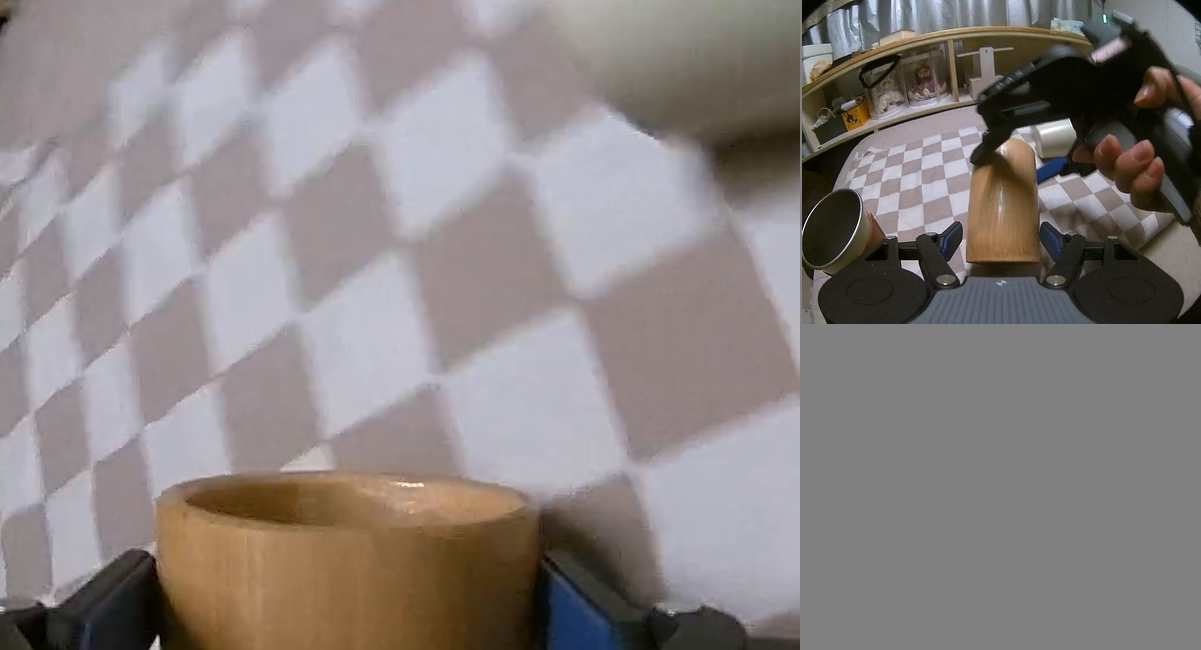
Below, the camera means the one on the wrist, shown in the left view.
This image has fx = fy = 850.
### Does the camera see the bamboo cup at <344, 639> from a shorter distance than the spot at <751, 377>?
yes

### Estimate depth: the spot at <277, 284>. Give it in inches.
9.9 in

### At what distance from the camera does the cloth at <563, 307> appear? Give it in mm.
188 mm

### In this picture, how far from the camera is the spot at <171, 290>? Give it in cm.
28.6 cm

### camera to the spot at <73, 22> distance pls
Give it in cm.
50.4 cm

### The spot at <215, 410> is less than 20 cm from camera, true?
no

